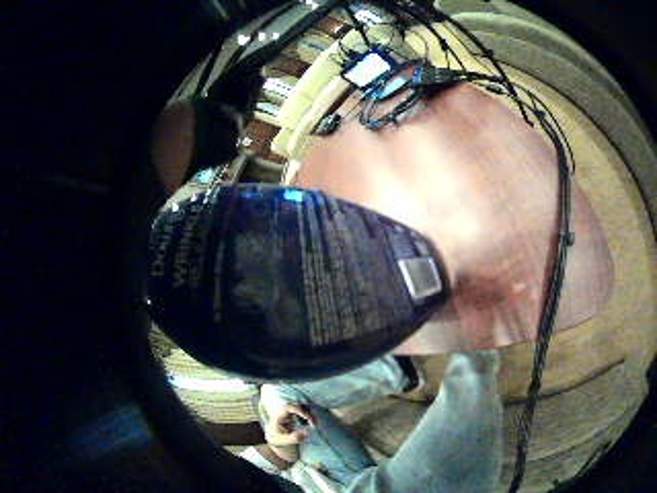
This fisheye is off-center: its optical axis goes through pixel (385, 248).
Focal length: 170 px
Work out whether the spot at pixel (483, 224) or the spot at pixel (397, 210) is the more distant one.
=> the spot at pixel (397, 210)
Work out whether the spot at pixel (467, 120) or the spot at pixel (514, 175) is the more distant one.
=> the spot at pixel (467, 120)
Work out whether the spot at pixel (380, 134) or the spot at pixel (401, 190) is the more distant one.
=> the spot at pixel (380, 134)
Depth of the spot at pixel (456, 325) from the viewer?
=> 12.7 cm
